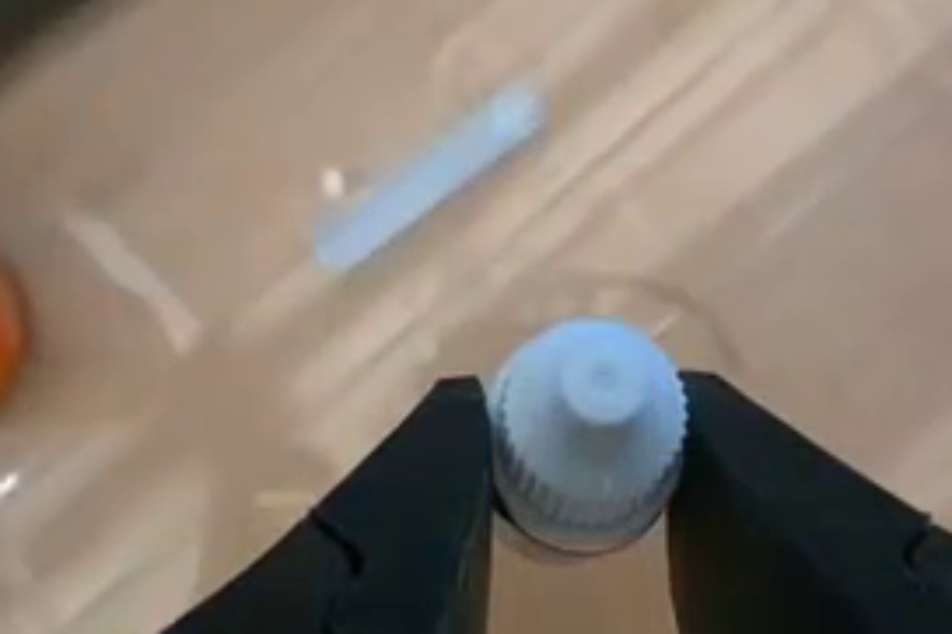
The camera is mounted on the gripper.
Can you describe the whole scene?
Two dark gripper fingers reach in from the bottom and hold a small container with a ridged, light blue cap. Beyond it is a blurry, shiny tan surface with a long, light blue object lying diagonally on it. Part of something orange shows at the left edge.
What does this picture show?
A dark two-fingered gripper holds a small, pale blue-capped container above a blurry tan surface where a light blue stick-like object lies.
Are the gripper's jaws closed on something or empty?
The jaws are closed around a small object with a ridged, pale blue cap.
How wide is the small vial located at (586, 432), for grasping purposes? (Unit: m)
0.015
